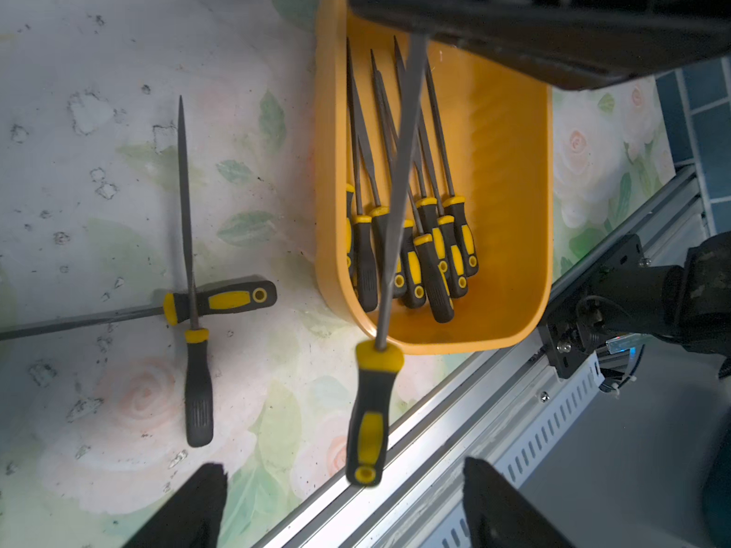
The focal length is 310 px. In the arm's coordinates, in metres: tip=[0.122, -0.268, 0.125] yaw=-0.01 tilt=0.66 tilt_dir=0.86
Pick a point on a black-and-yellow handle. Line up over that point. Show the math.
Black-and-yellow handle: pixel (199, 386)
Spot straight below the gripper: (264, 372)
Offset right in the picture ≈ -0.037 m
Offset up in the picture ≈ 0.001 m
Picture right, in the arm's axes = (cos(yaw), sin(yaw)) = (cos(-0.01), sin(-0.01)) = (1.000, -0.010)
Picture up, in the arm's axes = (-sin(yaw), cos(yaw)) = (0.010, 1.000)
Move = offset right × picture right + offset up × picture up = -0.037 × (1.000, -0.010) + 0.001 × (0.010, 1.000) = (-0.037, 0.001) m
New position = tip + move = (0.122, -0.268) + (-0.037, 0.001) = (0.085, -0.267) m
Length of the move = √((-0.037)² + 0.001²) = 0.037 m
Lined up to begin with (within 0.02 m)? 0.037 ≥ 0.02, so no
